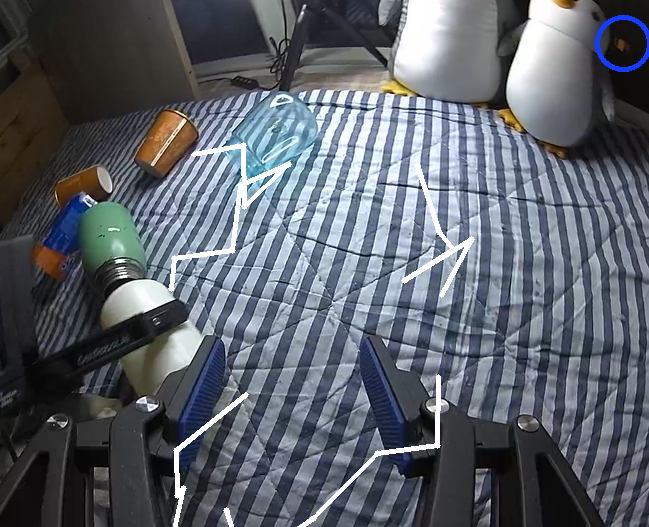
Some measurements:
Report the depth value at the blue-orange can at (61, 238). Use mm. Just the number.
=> 337
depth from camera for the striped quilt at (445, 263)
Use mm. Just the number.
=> 270
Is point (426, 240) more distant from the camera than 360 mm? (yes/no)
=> No.
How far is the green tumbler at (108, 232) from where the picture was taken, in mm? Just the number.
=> 291
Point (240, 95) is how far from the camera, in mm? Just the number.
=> 480
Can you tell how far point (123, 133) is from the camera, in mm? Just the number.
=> 534
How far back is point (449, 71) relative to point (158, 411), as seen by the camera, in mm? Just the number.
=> 275
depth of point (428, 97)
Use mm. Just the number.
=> 395
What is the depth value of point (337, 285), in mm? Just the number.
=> 284
